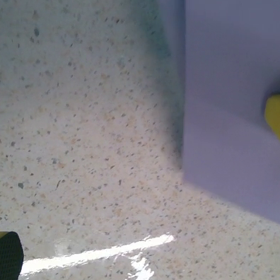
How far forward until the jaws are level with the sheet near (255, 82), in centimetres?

roughly 9 centimetres

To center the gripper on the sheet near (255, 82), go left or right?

right

